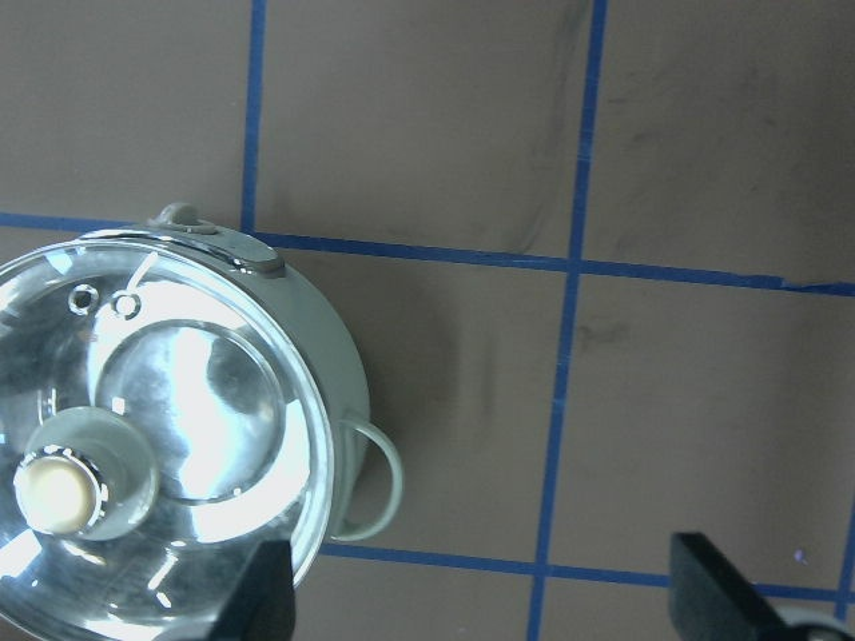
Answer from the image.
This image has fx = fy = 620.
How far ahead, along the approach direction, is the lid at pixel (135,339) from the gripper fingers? 22.8 cm.
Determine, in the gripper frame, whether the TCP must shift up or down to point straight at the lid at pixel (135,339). Up.
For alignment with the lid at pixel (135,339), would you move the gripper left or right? Left.
